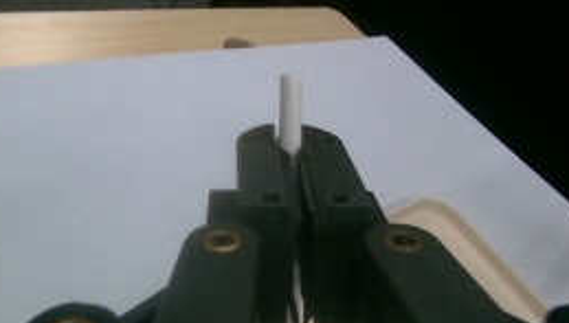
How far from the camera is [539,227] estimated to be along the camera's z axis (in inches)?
20.63

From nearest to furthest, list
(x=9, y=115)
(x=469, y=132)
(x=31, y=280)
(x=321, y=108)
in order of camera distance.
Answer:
(x=31, y=280), (x=9, y=115), (x=321, y=108), (x=469, y=132)

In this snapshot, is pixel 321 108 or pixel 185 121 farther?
pixel 321 108

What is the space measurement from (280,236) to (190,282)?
20 millimetres

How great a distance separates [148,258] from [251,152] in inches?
9.00

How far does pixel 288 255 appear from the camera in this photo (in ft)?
0.259

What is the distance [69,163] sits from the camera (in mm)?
320

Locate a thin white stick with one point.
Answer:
(291, 108)

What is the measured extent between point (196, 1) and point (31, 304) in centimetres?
182.6

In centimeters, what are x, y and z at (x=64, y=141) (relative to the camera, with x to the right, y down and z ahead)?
(-15.9, -1.4, 33.0)

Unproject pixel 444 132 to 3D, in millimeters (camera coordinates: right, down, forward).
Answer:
(186, -34, 575)

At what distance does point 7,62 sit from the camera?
382mm

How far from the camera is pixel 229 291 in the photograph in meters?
0.061

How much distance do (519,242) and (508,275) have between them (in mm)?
71

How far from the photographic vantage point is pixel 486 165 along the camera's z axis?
564 millimetres

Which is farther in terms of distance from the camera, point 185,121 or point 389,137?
point 389,137

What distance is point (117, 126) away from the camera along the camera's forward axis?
0.362 metres

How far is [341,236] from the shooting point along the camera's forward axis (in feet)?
0.253
